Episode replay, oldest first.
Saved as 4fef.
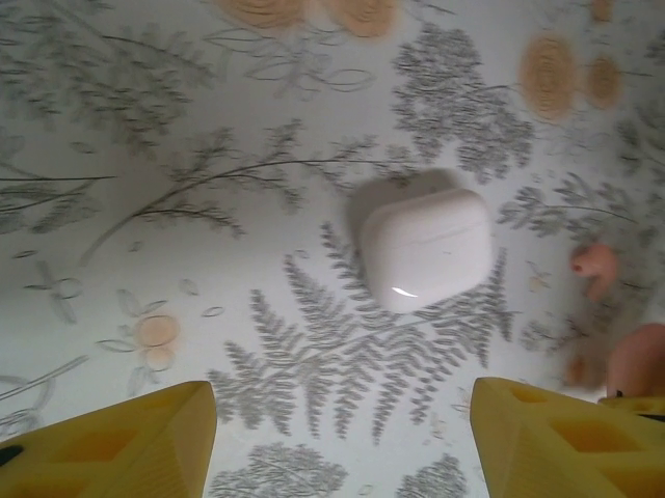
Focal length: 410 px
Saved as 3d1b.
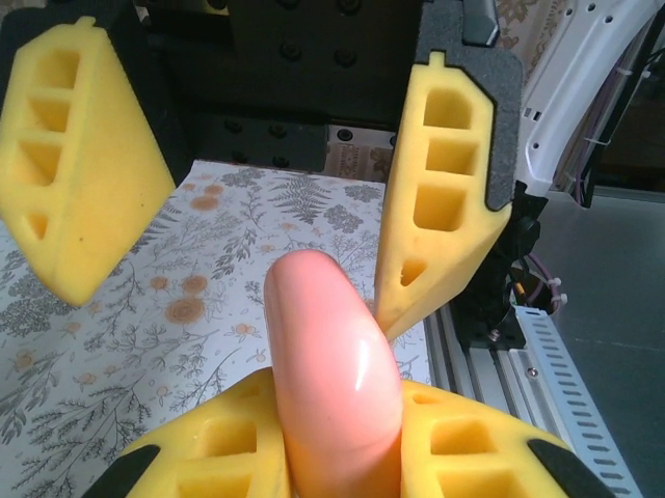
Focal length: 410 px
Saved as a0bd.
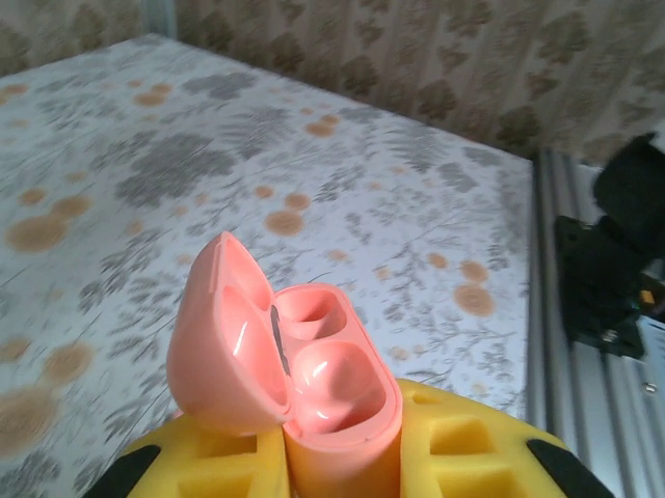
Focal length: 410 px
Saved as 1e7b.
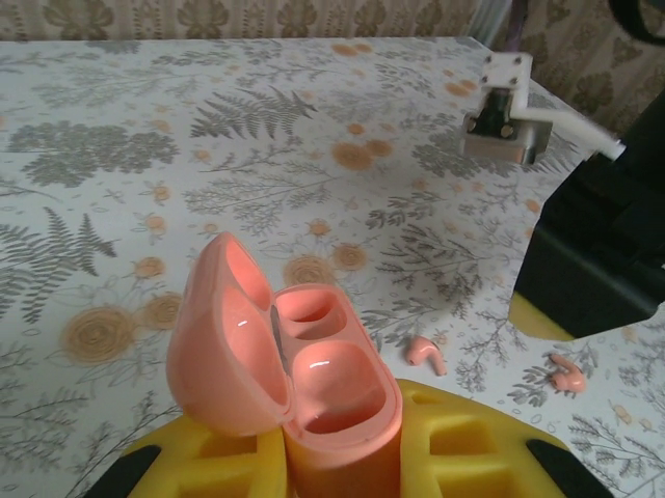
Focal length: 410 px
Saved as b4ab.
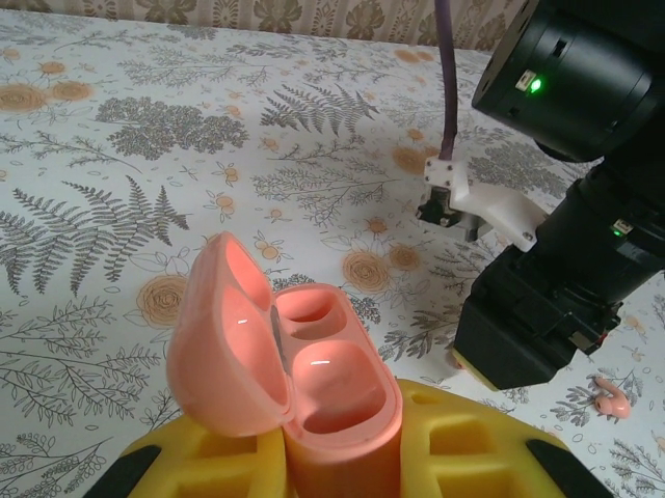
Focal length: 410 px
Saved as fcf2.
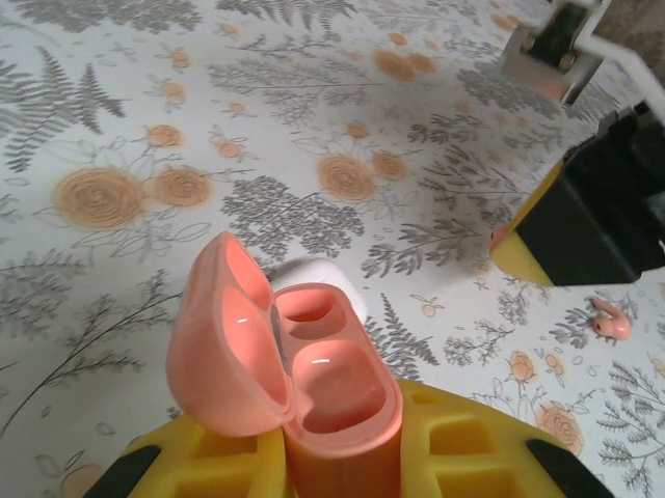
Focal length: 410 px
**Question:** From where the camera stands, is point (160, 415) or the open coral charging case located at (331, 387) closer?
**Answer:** open coral charging case located at (331, 387)

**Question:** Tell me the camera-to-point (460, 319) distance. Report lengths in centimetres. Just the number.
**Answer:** 24.5

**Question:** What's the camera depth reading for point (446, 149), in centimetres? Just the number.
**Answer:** 33.8

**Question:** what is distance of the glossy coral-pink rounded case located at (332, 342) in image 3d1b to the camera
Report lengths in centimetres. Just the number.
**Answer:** 6.5

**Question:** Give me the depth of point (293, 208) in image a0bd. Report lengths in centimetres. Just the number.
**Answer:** 43.9

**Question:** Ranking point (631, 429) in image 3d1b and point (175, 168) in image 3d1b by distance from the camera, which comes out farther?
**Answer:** point (631, 429) in image 3d1b

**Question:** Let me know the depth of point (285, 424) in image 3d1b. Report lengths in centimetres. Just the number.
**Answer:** 6.4

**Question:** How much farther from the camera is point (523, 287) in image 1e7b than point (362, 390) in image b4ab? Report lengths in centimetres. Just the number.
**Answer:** 12.5

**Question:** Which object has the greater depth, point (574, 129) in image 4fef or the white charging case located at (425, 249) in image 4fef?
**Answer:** point (574, 129) in image 4fef

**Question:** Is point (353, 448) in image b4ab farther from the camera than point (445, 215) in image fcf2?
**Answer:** no

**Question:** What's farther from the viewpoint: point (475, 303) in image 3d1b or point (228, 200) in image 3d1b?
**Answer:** point (228, 200) in image 3d1b

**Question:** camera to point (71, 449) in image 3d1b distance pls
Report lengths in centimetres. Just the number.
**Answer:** 30.2

